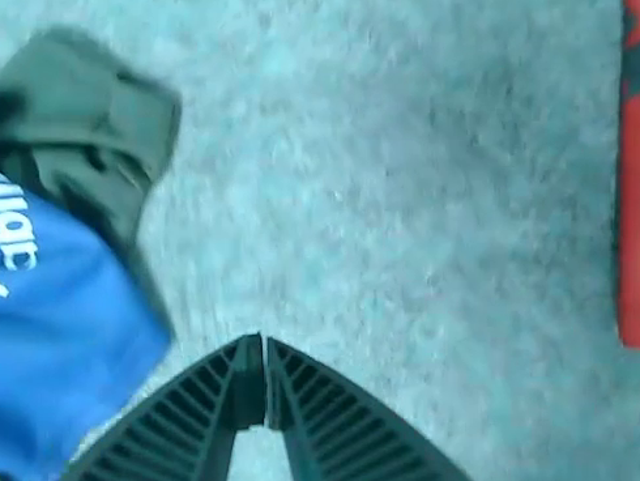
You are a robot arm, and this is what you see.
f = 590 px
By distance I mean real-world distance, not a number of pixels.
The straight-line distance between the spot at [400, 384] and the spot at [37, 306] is 0.157 m.
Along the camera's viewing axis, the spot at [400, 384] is 0.263 m out.
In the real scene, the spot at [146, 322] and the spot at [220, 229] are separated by 0.052 m, point to point.
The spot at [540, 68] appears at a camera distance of 0.255 m.
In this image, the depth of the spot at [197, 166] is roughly 0.262 m.
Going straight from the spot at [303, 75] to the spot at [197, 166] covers 0.062 m.
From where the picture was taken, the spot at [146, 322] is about 0.254 m away.
